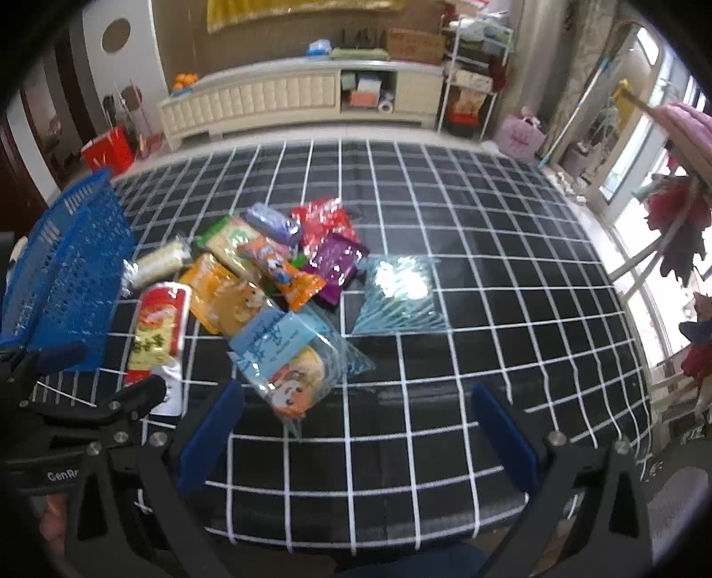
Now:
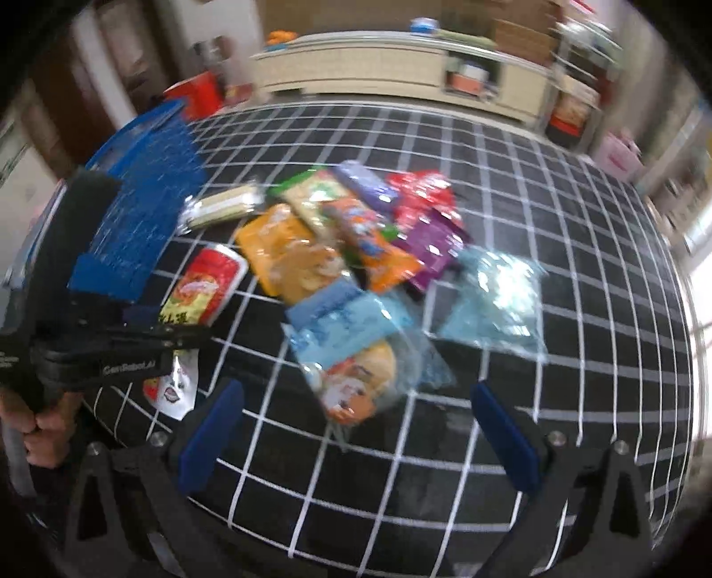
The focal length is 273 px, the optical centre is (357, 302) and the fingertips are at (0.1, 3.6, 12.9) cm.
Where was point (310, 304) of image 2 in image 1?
[246, 333]
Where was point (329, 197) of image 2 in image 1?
[244, 240]
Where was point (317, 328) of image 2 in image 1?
[255, 349]
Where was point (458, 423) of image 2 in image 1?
[390, 399]
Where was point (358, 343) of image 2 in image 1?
[289, 353]
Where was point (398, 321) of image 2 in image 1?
[317, 330]
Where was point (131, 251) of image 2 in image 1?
[84, 318]
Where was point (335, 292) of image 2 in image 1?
[263, 319]
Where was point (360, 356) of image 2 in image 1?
[293, 363]
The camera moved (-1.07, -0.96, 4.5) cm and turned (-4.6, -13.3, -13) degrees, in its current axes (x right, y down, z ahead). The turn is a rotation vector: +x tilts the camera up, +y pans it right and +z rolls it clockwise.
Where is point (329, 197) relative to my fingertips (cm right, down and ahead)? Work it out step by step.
Match in image 1: (244, 240)
Lens distortion: small
With the camera's turn undone = (244, 240) rotated by (4.6, 13.3, 13) degrees = (329, 205)
Shift in y = 205 - 197 = 8 px, too small to triangulate
Depth: about 24.9 cm
Right of the camera: about -2.7 cm
Down from the camera: about -10.2 cm
From the fingertips = (right, down, depth) - fingertips = (-2.7, -10.2, 24.9) - (0.1, 3.6, 12.9) = (-2.8, -13.8, 12.0) cm
Between the fingers? no
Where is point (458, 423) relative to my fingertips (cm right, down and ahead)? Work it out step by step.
Match in image 1: (390, 399)
Lens distortion: too large to triangulate
Depth: about 16.7 cm
Right of the camera: about 7.0 cm
Down from the camera: about 8.4 cm
From the fingertips = (right, down, depth) - fingertips = (7.0, 8.4, 16.7) - (0.1, 3.6, 12.9) = (6.9, 4.8, 3.8) cm
Between the fingers? no
